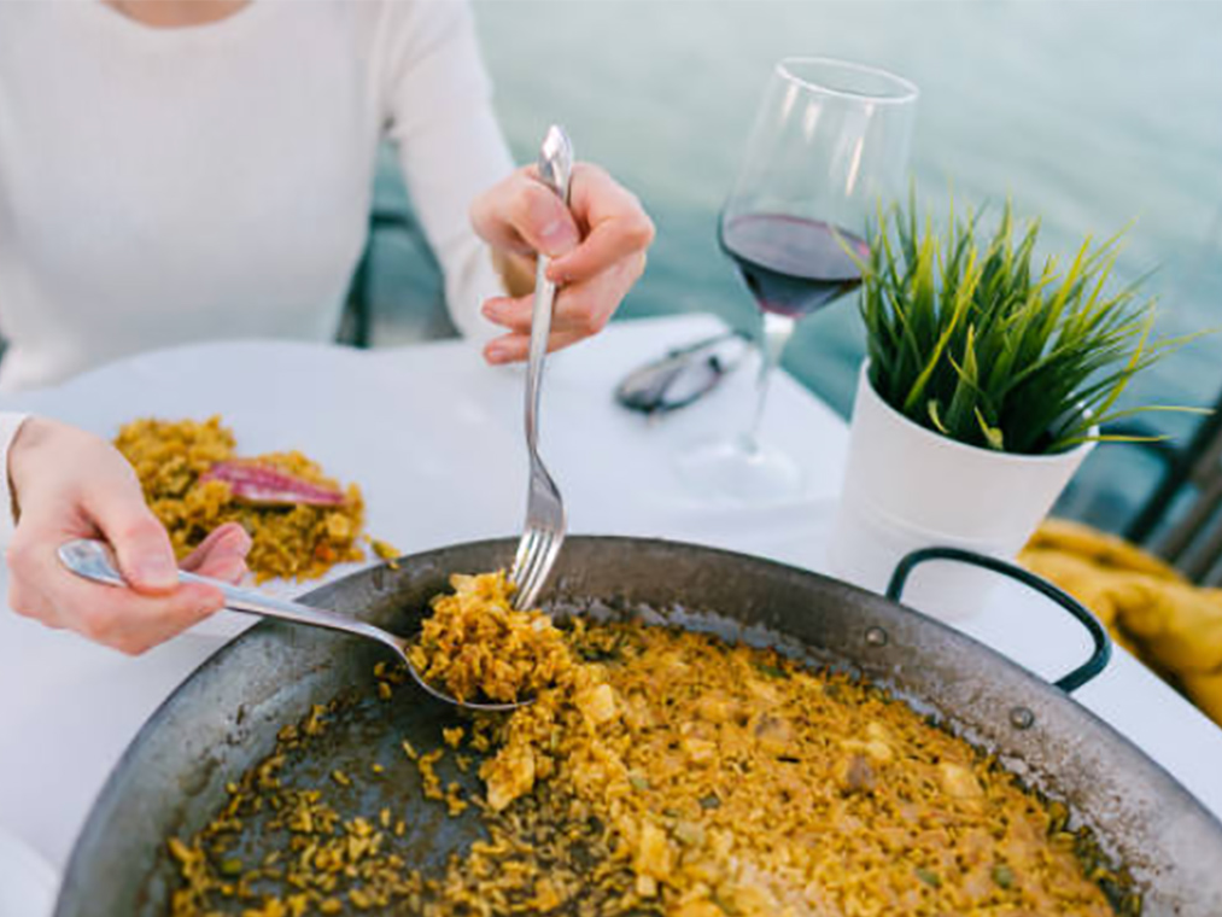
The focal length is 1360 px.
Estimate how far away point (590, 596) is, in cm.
59.2
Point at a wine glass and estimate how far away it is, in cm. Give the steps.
Position in the image: (799, 232)
Endpoints: (730, 497), (847, 63)
Size in the image = sqrt((847 - 730)^2 + (497 - 63)^2) = 449 px
True size ≈ 22.3 cm
Distance from the camera = focal length * true size / size in the image = 1360 * 22.3 / 449 = 67.5 cm
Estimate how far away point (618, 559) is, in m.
0.588
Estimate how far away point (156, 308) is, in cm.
87.7
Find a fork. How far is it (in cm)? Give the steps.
Position in the image: (541, 480)
Endpoints: (531, 607), (553, 124)
Size in the image = sqrt((553 - 531)^2 + (607 - 124)^2) = 484 px
True size ≈ 20.6 cm
Distance from the camera = focal length * true size / size in the image = 1360 * 20.6 / 484 = 57.9 cm
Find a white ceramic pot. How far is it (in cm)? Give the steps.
Position in the image: (934, 506)
Endpoints: (841, 500), (1047, 510)
Size in the image = sqrt((1047 - 841)^2 + (510 - 500)^2) = 206 px
True size ≈ 9.4 cm
Distance from the camera = focal length * true size / size in the image = 1360 * 9.4 / 206 = 62.1 cm
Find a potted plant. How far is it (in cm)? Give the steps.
Position in the image: (977, 392)
Endpoints: (907, 597), (1038, 225)
Size in the image = sqrt((1038 - 907)^2 + (597 - 225)^2) = 394 px
True size ≈ 17.7 cm
Distance from the camera = focal length * true size / size in the image = 1360 * 17.7 / 394 = 61.1 cm
